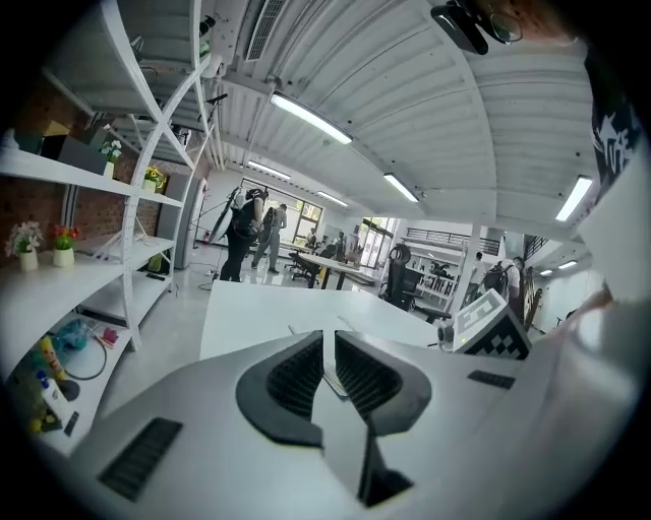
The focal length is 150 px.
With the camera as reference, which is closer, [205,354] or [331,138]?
[205,354]

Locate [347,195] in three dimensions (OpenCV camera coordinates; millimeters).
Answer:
(631, -1863, 4411)

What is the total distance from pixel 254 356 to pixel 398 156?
3228 mm

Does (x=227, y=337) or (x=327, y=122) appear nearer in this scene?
(x=227, y=337)

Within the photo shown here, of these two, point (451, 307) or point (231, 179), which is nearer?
point (451, 307)

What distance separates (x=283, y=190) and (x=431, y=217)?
459.8 cm

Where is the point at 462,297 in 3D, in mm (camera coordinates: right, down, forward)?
(3208, 945, 2871)

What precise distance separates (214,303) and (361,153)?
2.902 meters

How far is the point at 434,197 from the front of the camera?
3.178 meters

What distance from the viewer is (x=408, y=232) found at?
14.713 feet

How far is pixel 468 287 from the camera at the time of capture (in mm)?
2851

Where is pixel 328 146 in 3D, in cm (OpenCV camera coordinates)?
(3.4, -220.7, 267.3)

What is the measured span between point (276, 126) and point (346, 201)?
2.891 m

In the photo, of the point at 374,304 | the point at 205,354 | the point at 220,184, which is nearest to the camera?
the point at 205,354

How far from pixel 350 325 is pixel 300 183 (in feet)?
15.805

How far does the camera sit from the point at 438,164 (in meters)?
2.063

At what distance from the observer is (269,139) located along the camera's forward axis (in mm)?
2752

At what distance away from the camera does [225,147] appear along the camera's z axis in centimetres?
322.4

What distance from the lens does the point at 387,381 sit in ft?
0.218

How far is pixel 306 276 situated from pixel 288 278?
1.435 ft

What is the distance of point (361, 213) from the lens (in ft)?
15.424

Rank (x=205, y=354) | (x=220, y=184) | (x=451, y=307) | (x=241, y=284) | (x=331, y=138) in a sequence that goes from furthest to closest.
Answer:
1. (x=220, y=184)
2. (x=451, y=307)
3. (x=331, y=138)
4. (x=241, y=284)
5. (x=205, y=354)

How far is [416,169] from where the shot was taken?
247.6 centimetres
